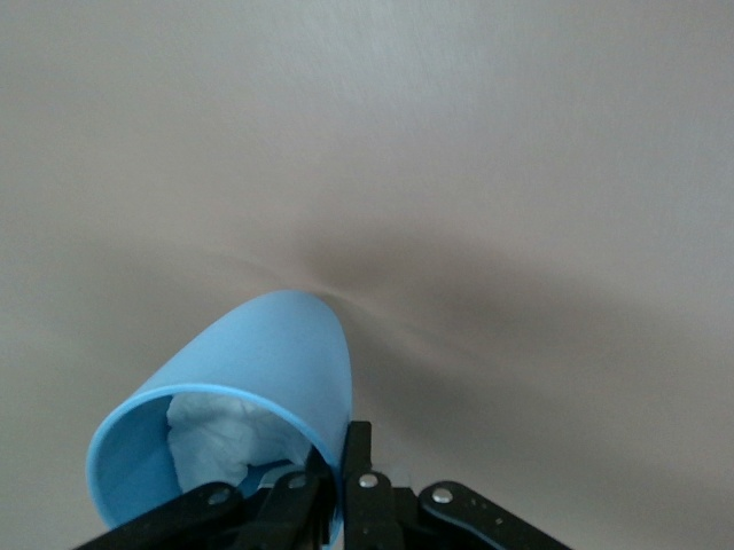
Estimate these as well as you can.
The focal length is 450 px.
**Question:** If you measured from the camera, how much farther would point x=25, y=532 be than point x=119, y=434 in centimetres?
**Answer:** About 19.5 cm

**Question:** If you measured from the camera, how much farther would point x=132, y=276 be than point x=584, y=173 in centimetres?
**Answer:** About 4.2 cm

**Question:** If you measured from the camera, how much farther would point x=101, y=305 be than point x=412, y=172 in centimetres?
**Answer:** About 4.2 cm

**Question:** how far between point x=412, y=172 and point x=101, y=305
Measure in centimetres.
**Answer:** About 20.9 cm

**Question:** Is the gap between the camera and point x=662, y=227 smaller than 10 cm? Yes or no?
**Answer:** No

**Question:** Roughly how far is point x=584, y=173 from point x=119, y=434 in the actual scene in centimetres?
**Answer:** About 23.6 cm

